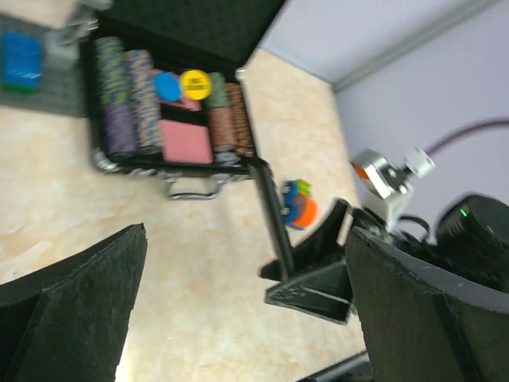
How far does the blue brick lie from the point of view of this shot? Answer in a sentence.
Answer:
The camera is 0.385 m from the blue brick.
Should the TCP slide left or right to align with the blue brick? Tell me briefly.
Answer:
Left, as far as I can tell.
